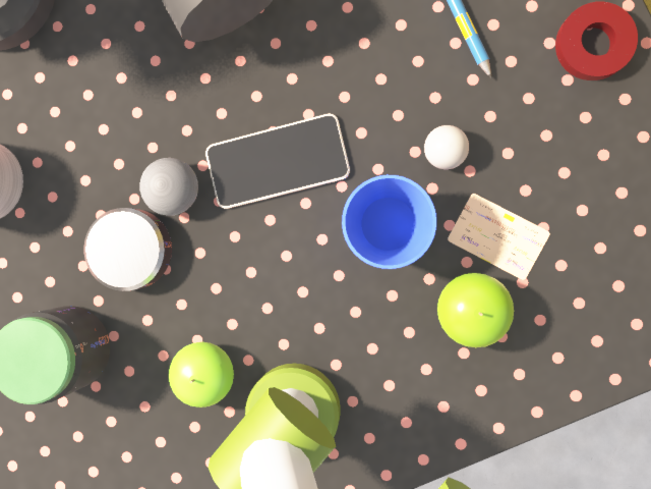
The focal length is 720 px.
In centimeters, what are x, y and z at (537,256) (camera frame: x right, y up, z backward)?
(21.0, -1.2, -72.5)

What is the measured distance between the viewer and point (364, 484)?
74.0 centimetres

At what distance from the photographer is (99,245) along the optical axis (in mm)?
725

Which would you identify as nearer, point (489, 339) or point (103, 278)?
point (489, 339)

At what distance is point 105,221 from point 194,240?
3.67 inches

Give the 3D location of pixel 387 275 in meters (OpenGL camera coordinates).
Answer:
(0.063, -0.032, -0.737)

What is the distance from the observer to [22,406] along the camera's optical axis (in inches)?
30.25

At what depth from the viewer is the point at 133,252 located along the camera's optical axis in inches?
28.44

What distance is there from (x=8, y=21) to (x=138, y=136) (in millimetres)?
175

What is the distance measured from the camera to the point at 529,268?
0.73 metres

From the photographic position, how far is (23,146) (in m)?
0.77

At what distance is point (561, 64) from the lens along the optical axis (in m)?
0.72

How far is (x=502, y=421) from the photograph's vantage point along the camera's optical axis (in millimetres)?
729

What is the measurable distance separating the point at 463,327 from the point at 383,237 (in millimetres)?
124

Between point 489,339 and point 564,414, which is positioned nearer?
point 489,339

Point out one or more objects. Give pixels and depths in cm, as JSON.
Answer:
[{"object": "phone", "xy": [278, 161], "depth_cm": 73.8}, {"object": "can", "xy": [127, 249], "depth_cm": 72.3}, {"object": "jar", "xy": [49, 355], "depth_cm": 66.5}, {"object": "cup", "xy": [389, 221], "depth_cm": 73.3}]

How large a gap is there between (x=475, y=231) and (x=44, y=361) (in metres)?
0.44
